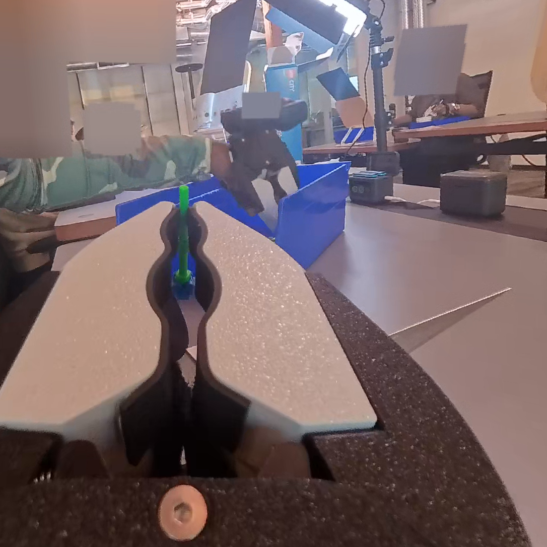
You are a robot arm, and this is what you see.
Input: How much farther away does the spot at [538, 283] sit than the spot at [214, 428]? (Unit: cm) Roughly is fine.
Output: 35 centimetres
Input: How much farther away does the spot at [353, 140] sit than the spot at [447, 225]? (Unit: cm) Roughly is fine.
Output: 249 centimetres
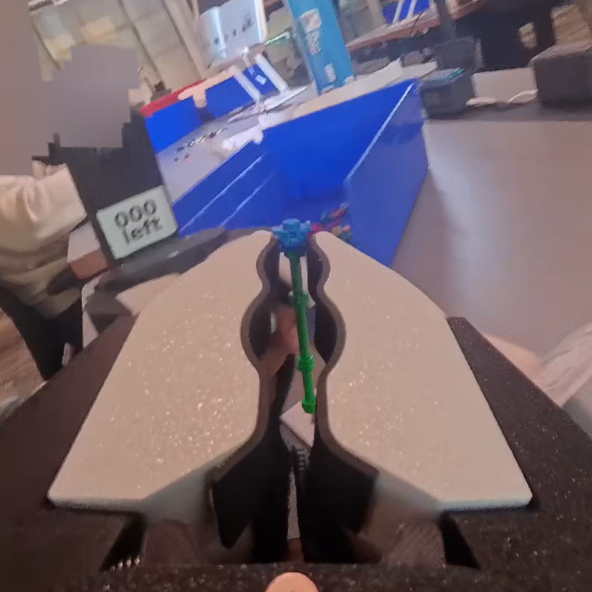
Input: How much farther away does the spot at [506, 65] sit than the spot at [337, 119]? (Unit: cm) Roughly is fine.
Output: 184 centimetres
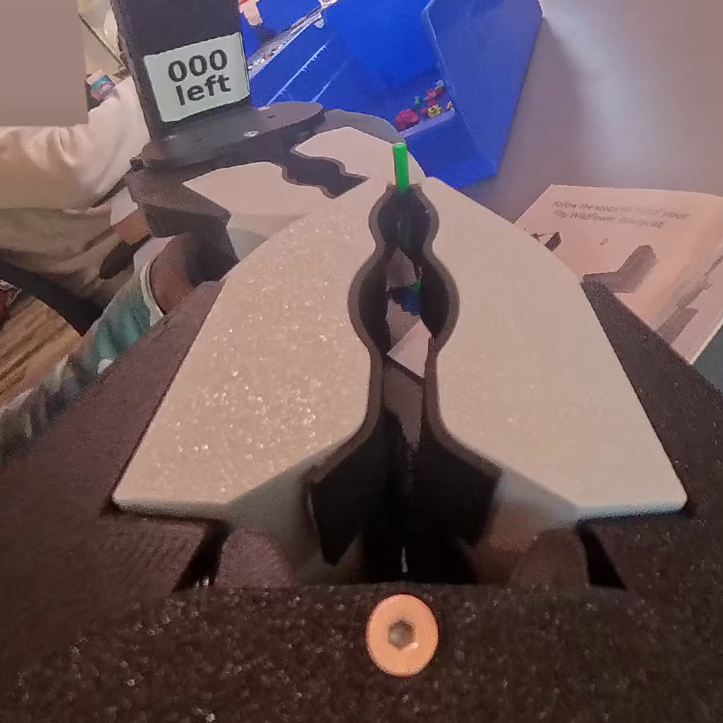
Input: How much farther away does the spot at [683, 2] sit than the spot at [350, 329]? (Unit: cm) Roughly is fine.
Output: 24 centimetres
